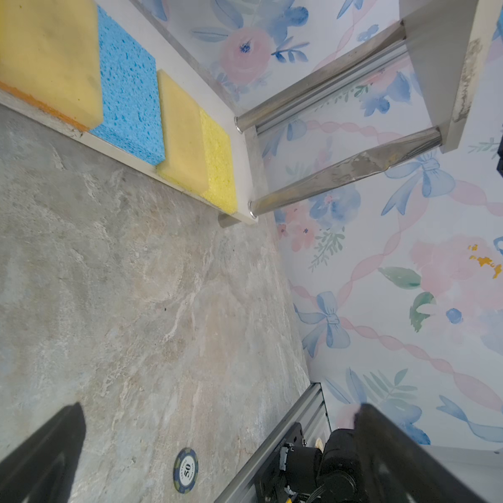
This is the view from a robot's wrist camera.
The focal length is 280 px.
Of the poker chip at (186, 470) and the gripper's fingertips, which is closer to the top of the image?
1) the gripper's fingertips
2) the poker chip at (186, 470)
1
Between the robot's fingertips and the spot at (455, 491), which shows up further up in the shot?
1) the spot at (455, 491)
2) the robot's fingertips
2
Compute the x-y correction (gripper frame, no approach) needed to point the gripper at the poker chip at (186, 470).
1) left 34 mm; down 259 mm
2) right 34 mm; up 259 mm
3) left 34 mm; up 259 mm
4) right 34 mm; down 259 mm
1
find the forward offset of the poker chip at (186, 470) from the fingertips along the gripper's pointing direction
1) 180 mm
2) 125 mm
2
